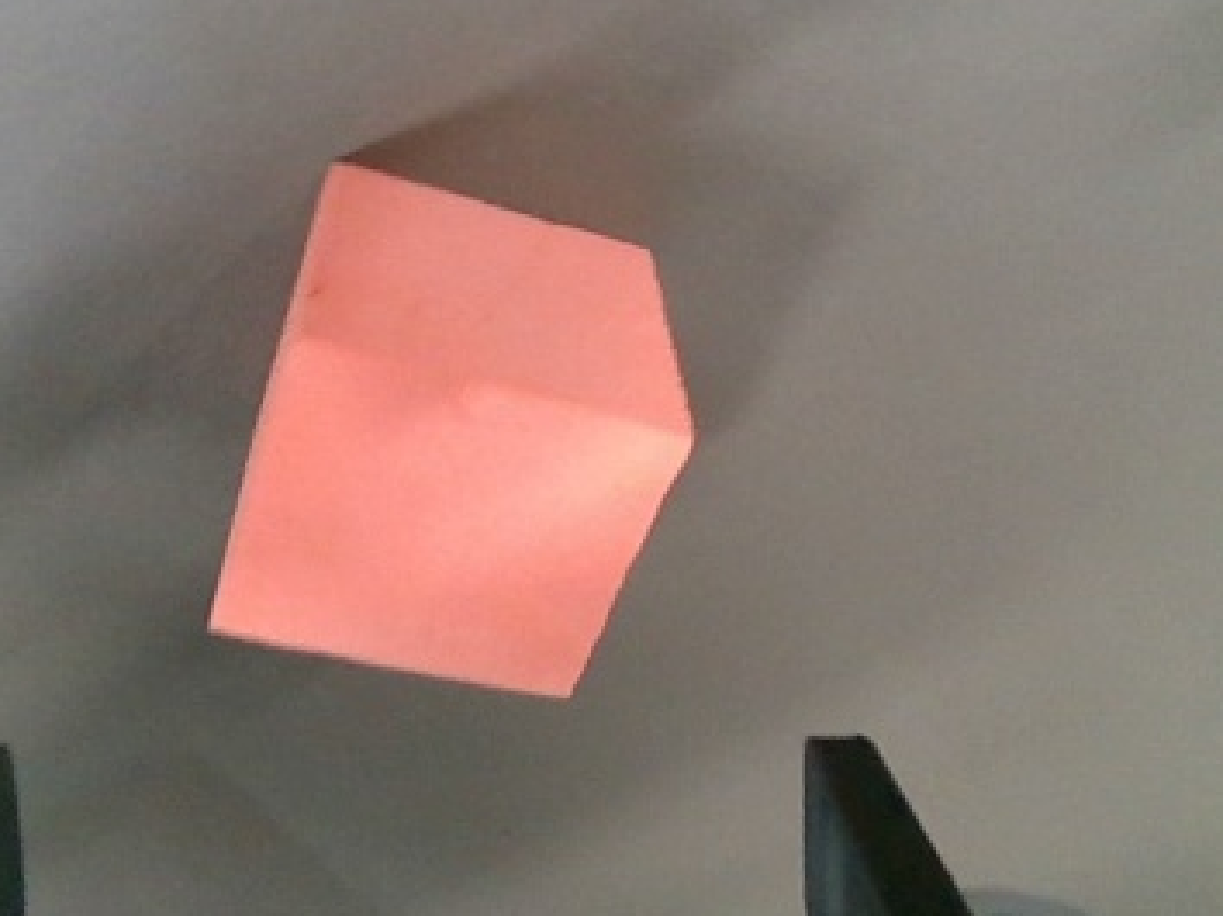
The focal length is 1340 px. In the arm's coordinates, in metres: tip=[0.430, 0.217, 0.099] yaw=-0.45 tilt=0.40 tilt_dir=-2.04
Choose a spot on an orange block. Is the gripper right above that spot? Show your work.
Orange block: at (454, 468)
Where the gripper would land: (429, 574)
Error right in the image ≈ 0.004 m
Error up in the image ≈ 0.019 m
Image right, in the arm's axes = (cos(yaw), sin(yaw)) = (cos(-0.45), sin(-0.45)) = (0.900, -0.435)
Image up, in the arm's axes = (-sin(yaw), cos(yaw)) = (0.435, 0.900)
Move = error right · image right + error up · image up = 0.004 · (0.900, -0.435) + 0.019 · (0.435, 0.900) = (0.012, 0.015) m
New position = tip + move = (0.430, 0.217) + (0.012, 0.015) = (0.442, 0.232) m
Distance to move = √(0.012² + 0.015²) = 0.019 m
Lined up (within 0.02 m)? 0.019 < 0.02, so yes
